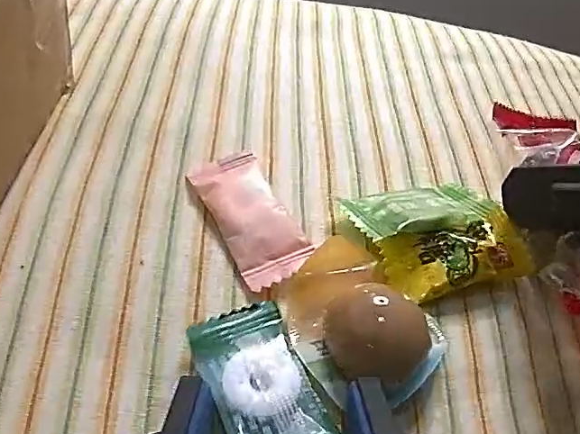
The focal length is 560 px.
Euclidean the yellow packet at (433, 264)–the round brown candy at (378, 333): 0.04 metres
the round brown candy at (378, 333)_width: 0.03 metres
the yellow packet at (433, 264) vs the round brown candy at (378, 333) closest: the round brown candy
